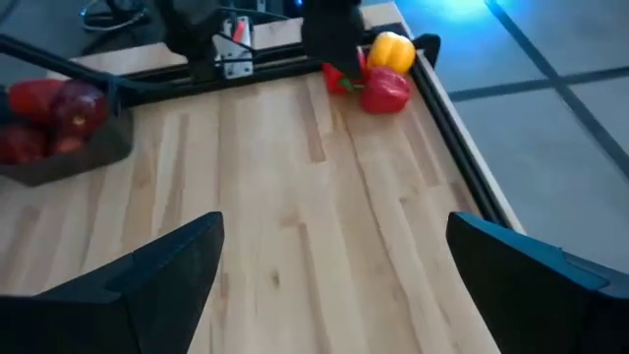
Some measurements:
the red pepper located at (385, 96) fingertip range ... 42.7 centimeters
